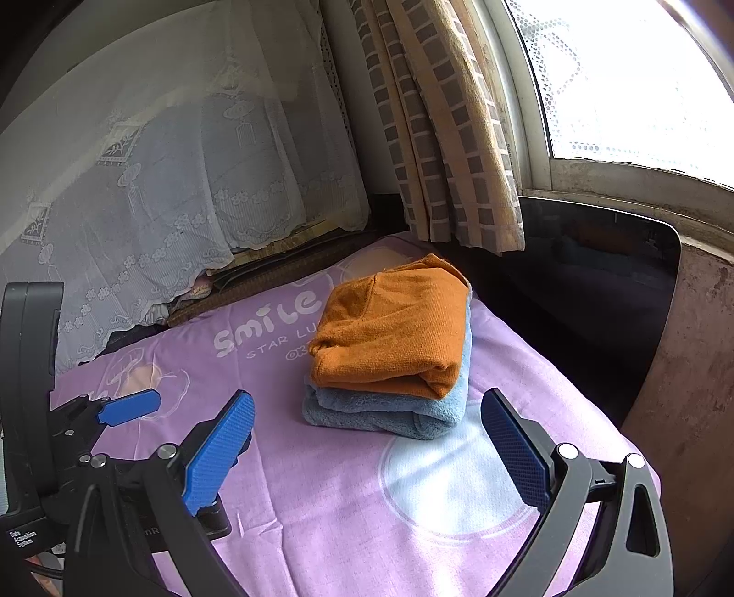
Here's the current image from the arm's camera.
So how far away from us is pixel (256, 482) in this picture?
It's roughly 25.1 cm from the lens.
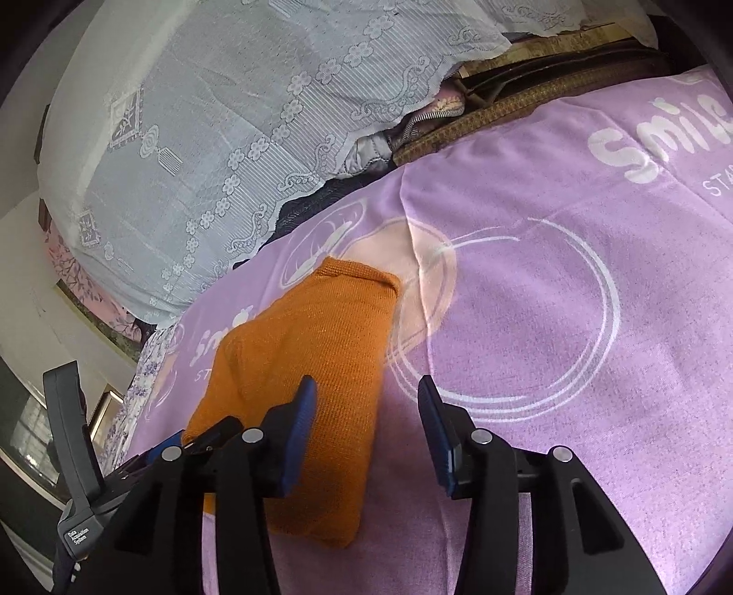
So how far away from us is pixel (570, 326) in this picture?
It's roughly 11.3 cm from the lens.
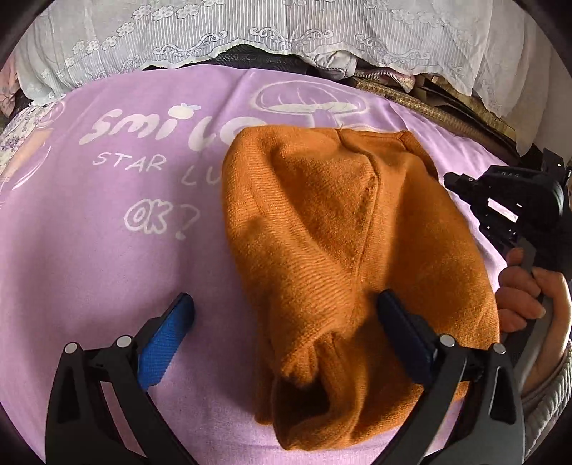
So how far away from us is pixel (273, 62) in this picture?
It's roughly 39.2 cm from the lens.
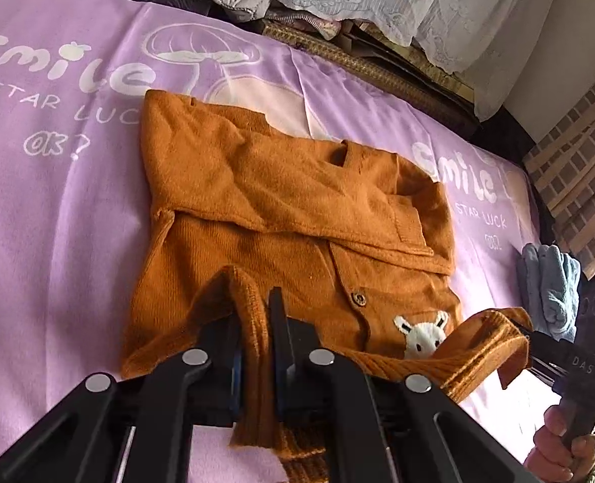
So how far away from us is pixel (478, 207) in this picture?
It's roughly 48.8 cm from the lens.
